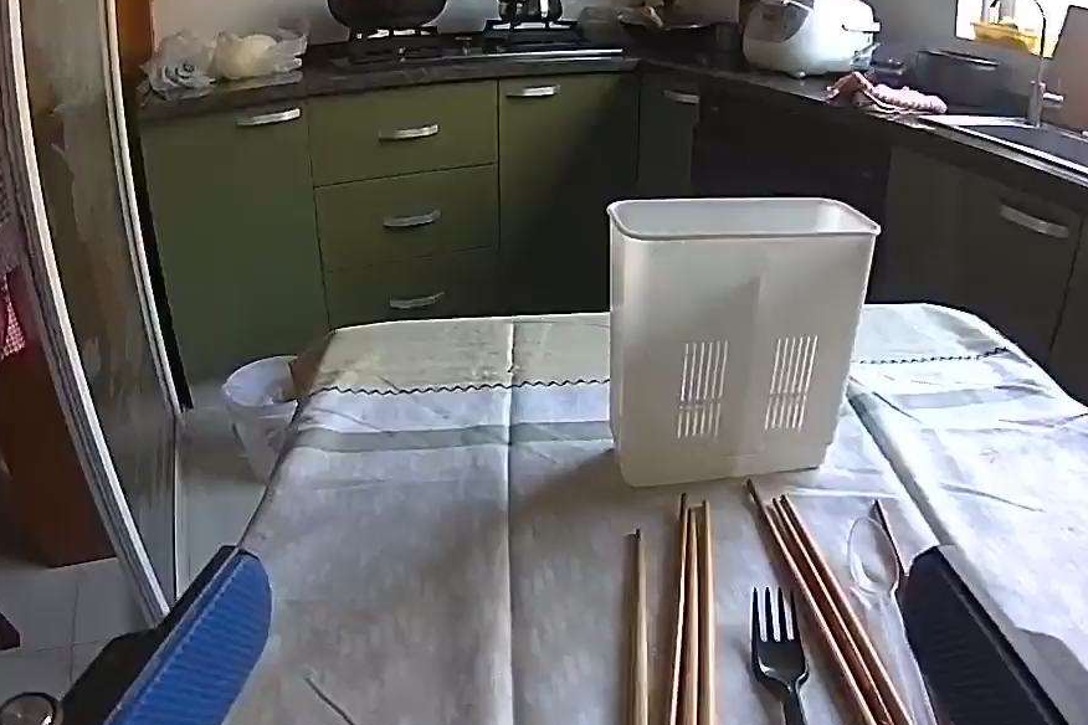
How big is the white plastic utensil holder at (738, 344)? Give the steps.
True span ~ 16.4 cm
Edge pixels: (743, 199), (745, 477)
Span in pixels = sqrt((745 - 743)**2 + (477 - 199)**2) = 278 px
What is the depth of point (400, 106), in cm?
169.7
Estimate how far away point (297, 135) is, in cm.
161.8
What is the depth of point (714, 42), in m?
2.038
